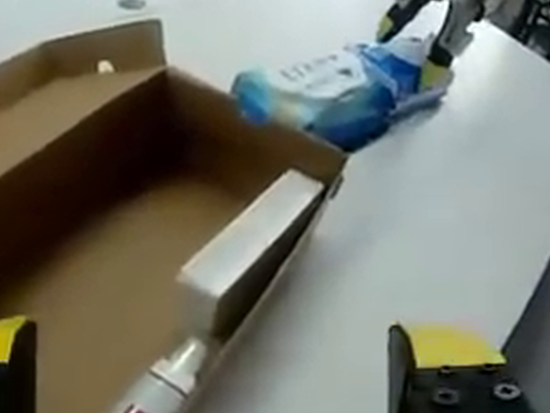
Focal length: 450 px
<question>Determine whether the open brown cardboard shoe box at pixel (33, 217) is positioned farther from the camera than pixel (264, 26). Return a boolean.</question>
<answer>False</answer>
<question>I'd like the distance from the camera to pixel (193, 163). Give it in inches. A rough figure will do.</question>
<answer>Roughly 14 in.</answer>
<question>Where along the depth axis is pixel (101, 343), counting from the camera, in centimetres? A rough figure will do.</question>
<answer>About 26 cm.</answer>
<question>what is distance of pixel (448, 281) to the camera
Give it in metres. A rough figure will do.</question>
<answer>Roughly 0.37 m.</answer>
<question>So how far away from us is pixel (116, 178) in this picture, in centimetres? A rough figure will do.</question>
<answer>That's 33 cm.</answer>
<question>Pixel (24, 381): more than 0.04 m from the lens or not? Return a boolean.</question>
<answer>True</answer>
